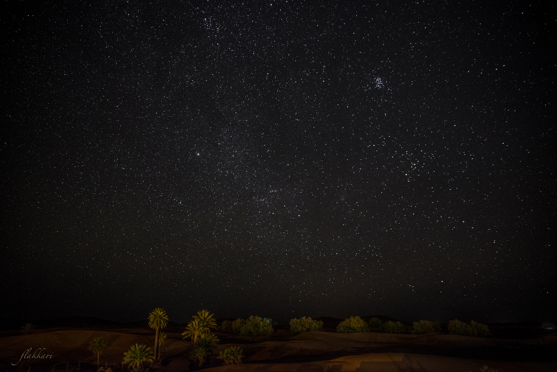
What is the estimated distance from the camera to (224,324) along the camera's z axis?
223 ft

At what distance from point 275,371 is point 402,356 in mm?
12352

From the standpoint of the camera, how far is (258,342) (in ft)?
171

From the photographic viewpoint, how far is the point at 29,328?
54.4 m

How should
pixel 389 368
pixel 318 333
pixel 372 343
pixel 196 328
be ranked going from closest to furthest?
pixel 389 368 < pixel 196 328 < pixel 372 343 < pixel 318 333

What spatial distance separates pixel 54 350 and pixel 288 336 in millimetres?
37877

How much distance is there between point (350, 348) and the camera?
148 feet

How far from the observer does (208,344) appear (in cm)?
3572

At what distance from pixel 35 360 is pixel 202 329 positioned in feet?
65.1

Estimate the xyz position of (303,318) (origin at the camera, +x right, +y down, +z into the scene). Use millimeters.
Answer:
(5230, 27667, 66375)

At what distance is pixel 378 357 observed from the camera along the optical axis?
98.4 feet

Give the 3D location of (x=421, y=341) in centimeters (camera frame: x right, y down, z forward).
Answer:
(2138, 2323, 4734)

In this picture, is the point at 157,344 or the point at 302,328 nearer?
the point at 157,344

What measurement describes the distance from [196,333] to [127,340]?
18.5m

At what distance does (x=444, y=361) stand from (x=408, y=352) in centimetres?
1075

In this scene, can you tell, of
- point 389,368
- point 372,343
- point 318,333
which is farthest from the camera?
point 318,333

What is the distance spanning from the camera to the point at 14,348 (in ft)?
139

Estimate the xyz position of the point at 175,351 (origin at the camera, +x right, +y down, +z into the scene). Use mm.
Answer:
(-14509, 23306, 44719)

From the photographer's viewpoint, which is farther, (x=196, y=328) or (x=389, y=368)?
(x=196, y=328)

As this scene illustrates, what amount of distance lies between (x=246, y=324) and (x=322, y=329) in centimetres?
1562

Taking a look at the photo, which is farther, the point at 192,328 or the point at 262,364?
the point at 192,328

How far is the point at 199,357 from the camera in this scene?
3462 centimetres

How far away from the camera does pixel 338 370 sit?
2636 centimetres
